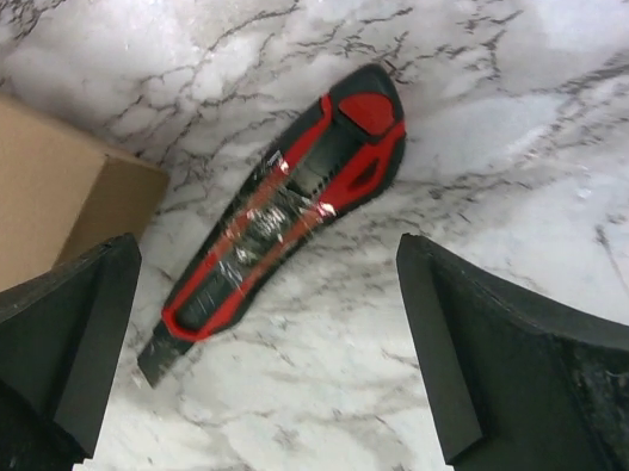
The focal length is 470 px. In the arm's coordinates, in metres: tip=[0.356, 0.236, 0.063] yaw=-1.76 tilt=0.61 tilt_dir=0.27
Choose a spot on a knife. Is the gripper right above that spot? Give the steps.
Knife: pixel (293, 209)
Spot straight below the gripper: (289, 219)
Offset right in the image ~ 0.001 m
Offset up in the image ~ 0.004 m
Image right, in the arm's axes = (cos(yaw), sin(yaw)) = (cos(-1.76), sin(-1.76)) = (-0.188, -0.982)
Image up, in the arm's axes = (-sin(yaw), cos(yaw)) = (0.982, -0.188)
Move = offset right * image right + offset up * image up = 0.001 * (-0.188, -0.982) + 0.004 * (0.982, -0.188) = (0.004, -0.002) m
Target = tip + move = (0.356, 0.236) + (0.004, -0.002) = (0.360, 0.234) m
Length of the move = sqrt(0.004**2 + (-0.002)**2) = 0.004 m
Lined up (within 0.02 m)? 0.004 < 0.02, so yes
